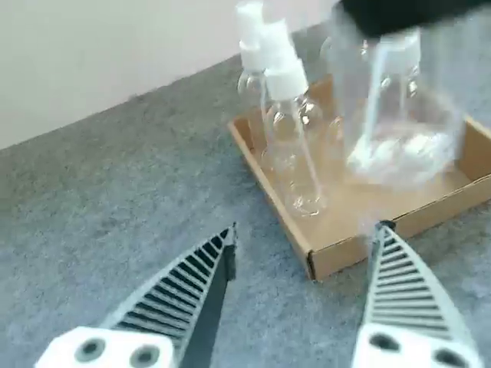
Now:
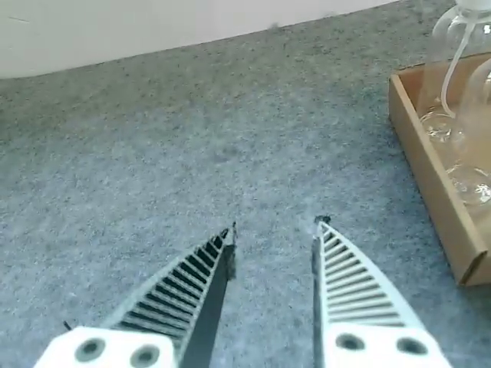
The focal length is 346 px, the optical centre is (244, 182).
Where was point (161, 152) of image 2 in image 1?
[42, 242]
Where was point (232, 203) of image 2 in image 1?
[120, 271]
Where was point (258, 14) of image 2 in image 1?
[114, 90]
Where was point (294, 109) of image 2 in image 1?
[161, 168]
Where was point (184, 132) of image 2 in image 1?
[62, 216]
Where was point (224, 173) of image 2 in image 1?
[107, 245]
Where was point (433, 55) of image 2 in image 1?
[247, 106]
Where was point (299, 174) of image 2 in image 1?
[175, 227]
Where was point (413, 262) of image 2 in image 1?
[278, 276]
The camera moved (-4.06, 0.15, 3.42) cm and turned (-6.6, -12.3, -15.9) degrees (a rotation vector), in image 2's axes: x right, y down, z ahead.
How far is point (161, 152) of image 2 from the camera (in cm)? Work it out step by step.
Same point in image 1: (42, 242)
Lens distortion: small
With the camera's turn undone = (42, 242) rotated by (6.6, 12.3, 15.9) degrees = (129, 156)
Disparity in x = 129 - 161 = -32 px
Pixels from centre = 129 - 244 = -115 px
Depth = (focal length · move right - pixels from centre · move ahead) / disparity = (346 · (-4.06) - (-115) · 3.42) / (-32) = (-1404.76 - (-393.3)) / (-32) = -1011.46 / (-32) = 31.6 cm
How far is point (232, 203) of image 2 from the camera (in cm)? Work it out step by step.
Same point in image 1: (120, 271)
Lens distortion: small
With the camera's turn undone = (120, 271) rotated by (6.6, 12.3, 15.9) degrees = (187, 202)
Disparity in x = 187 - 232 = -45 px
Pixels from centre = 187 - 244 = -57 px
Depth = (focal length · move right - pixels from centre · move ahead) / disparity = (346 · (-4.06) - (-57) · 3.42) / (-45) = (-1404.76 - (-194.94)) / (-45) = -1209.82 / (-45) = 26.9 cm
